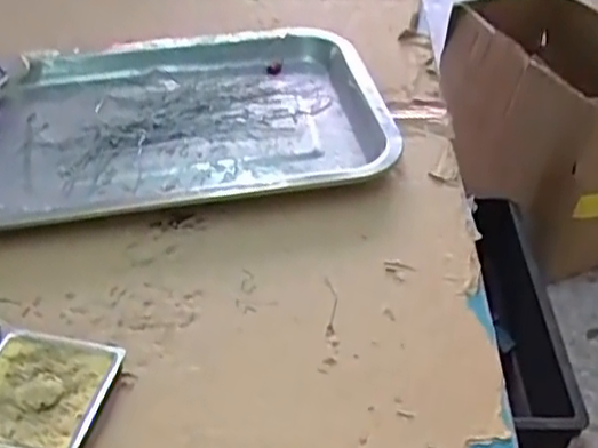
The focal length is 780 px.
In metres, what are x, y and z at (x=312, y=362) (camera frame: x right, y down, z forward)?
(0.007, 0.075, 0.421)

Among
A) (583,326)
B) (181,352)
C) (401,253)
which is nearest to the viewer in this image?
(181,352)

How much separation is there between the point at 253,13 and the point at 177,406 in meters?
0.45

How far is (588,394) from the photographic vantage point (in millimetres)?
1308

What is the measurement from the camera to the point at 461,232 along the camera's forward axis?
1.645ft

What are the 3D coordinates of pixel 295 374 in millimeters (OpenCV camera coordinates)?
(-2, 80, 417)

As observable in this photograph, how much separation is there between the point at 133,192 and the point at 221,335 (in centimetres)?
13.9

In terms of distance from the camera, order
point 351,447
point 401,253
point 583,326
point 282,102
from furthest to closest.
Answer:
1. point 583,326
2. point 282,102
3. point 401,253
4. point 351,447

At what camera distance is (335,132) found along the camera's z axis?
0.58 metres

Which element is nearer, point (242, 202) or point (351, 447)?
point (351, 447)

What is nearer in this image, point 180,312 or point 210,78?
point 180,312

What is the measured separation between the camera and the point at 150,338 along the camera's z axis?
1.426ft

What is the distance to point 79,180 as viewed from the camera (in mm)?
532

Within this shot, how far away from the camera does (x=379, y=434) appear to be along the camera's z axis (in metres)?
0.39

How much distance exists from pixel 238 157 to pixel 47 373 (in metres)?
0.22

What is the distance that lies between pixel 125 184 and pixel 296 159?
0.12 m

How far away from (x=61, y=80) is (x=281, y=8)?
25.2cm

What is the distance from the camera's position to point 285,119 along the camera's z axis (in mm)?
588

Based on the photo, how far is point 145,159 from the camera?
1.802 feet

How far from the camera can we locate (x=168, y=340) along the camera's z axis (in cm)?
43.7

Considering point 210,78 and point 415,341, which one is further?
point 210,78

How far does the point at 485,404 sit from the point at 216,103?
1.025 ft

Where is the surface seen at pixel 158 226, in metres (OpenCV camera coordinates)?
(-0.091, 0.002, 0.504)
